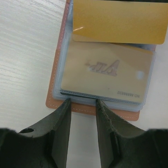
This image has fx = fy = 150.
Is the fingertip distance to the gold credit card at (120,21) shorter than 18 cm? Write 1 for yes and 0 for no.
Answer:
1
